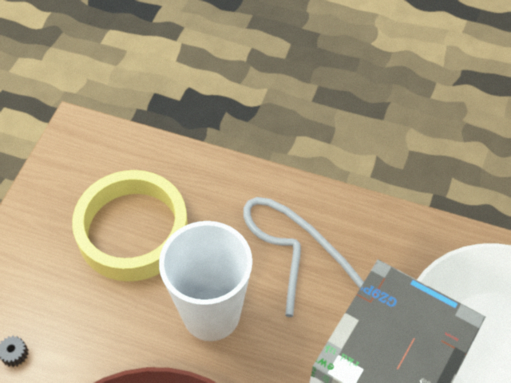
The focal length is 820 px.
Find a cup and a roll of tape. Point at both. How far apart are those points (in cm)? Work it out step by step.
Cup: at (207, 276), depth: about 65.0 cm
Roll of tape: at (110, 192), depth: about 70.5 cm
Difference in the image plane: about 10.9 cm
Depth difference = 70.5 - 65.0 = 5.5 cm
Straight-line distance = sqrt(difference in the image plane^2 + depth difference^2) = sqrt(10.9^2 + 5.5^2) = 12.2 cm
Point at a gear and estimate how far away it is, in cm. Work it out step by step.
Location: (15, 355)
Opposite edges: (14, 337), (14, 365)
Apparent size = 365 - 337 = 28 px
True size: about 2.1 cm
Depth = focal length * true size / apparent size = 820 * 2.1 / 28 = 61.5 cm
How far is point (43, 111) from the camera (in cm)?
178.7
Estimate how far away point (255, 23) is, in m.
1.925
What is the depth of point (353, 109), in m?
1.790
